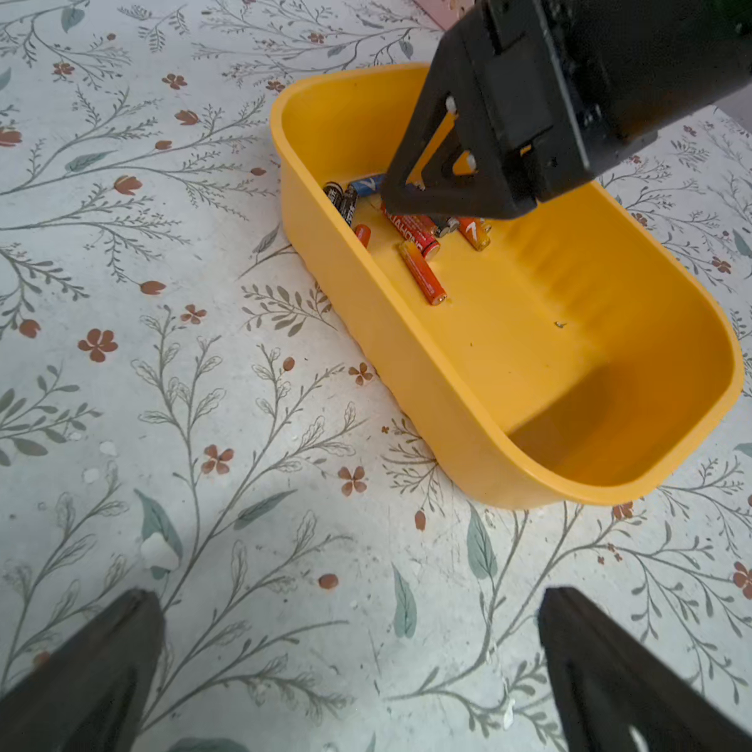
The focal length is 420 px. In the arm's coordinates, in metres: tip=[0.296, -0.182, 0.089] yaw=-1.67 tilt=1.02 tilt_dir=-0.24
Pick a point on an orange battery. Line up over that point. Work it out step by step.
Orange battery: at (426, 280)
Spot straight below the gripper: (316, 621)
Offset right in the image: about 0.054 m
Offset up in the image: about 0.165 m
Image right, in the arm's axes = (cos(yaw), sin(yaw)) = (cos(-1.67), sin(-1.67)) = (-0.099, -0.995)
Image up, in the arm's axes = (-sin(yaw), cos(yaw)) = (0.995, -0.099)
Move = offset right * image right + offset up * image up = 0.054 * (-0.099, -0.995) + 0.165 * (0.995, -0.099) = (0.159, -0.070) m
New position = tip + move = (0.296, -0.182) + (0.159, -0.070) = (0.455, -0.252) m
Length of the move = sqrt(0.159^2 + (-0.070)^2) = 0.174 m
Lined up already (within 0.02 m)? 0.174 >= 0.02, so no
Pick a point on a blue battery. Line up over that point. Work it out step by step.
Blue battery: at (368, 186)
Spot straight below the gripper: (316, 621)
Offset right in the image: about 0.020 m
Offset up in the image: about 0.235 m
Image right, in the arm's axes = (cos(yaw), sin(yaw)) = (cos(-1.67), sin(-1.67)) = (-0.099, -0.995)
Image up, in the arm's axes = (-sin(yaw), cos(yaw)) = (0.995, -0.099)
Move = offset right * image right + offset up * image up = 0.020 * (-0.099, -0.995) + 0.235 * (0.995, -0.099) = (0.232, -0.043) m
New position = tip + move = (0.296, -0.182) + (0.232, -0.043) = (0.528, -0.225) m
Length of the move = sqrt(0.232^2 + (-0.043)^2) = 0.236 m
Lined up already (within 0.02 m)? 0.236 >= 0.02, so no
